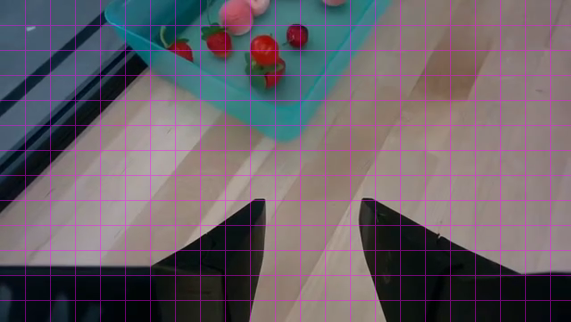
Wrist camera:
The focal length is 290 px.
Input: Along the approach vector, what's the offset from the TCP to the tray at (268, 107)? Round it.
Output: 10 centimeters in the pointing direction.
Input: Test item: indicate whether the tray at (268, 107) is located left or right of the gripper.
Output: The tray at (268, 107)? left.
